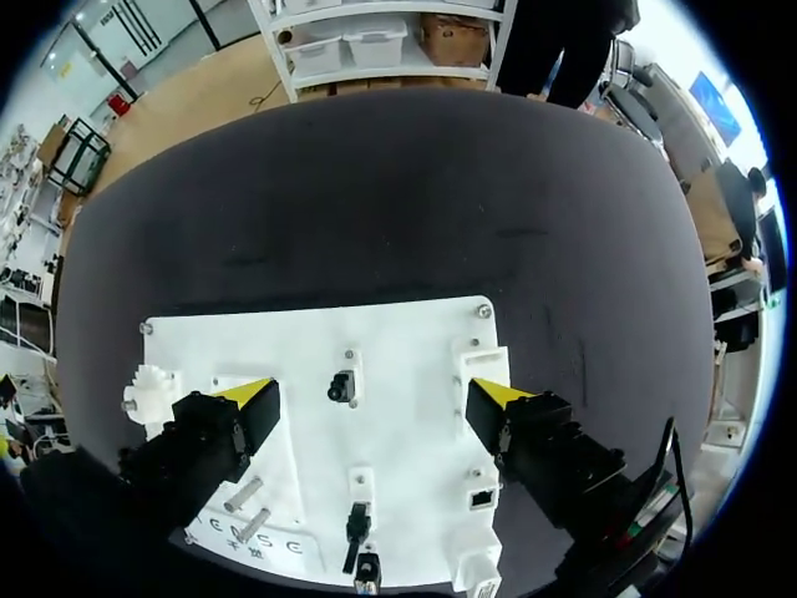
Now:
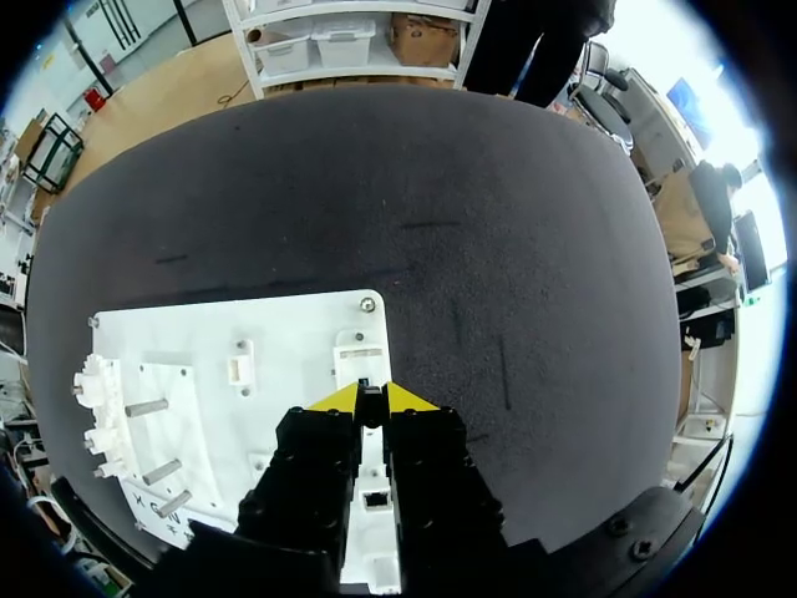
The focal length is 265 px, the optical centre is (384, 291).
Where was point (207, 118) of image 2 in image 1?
[269, 114]
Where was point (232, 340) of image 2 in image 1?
[337, 349]
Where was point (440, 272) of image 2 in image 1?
[534, 279]
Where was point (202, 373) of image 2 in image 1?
[295, 385]
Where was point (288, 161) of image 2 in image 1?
[377, 162]
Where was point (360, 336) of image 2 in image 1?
[475, 342]
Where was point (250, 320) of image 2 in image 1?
[357, 328]
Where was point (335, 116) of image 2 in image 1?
[416, 119]
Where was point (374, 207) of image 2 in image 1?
[472, 215]
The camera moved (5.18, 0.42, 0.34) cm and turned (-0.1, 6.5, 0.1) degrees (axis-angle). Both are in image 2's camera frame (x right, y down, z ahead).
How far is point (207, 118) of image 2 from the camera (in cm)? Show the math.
Same point in image 1: (269, 114)
Lens distortion: too large to triangulate
Depth by eye ≈ 20.0 cm
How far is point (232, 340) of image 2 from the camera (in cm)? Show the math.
Same point in image 1: (337, 349)
Lens distortion: too large to triangulate
Depth by eye ≈ 15.3 cm
